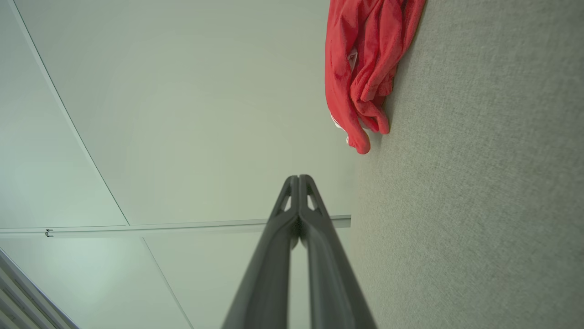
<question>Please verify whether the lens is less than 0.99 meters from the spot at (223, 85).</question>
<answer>yes</answer>
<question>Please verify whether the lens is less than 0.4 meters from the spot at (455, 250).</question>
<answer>yes</answer>
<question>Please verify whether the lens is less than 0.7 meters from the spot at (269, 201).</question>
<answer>no</answer>
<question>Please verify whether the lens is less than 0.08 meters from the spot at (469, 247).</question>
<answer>no</answer>
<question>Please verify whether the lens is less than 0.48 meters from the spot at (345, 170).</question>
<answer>no</answer>
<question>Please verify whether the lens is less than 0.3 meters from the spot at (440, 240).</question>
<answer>yes</answer>
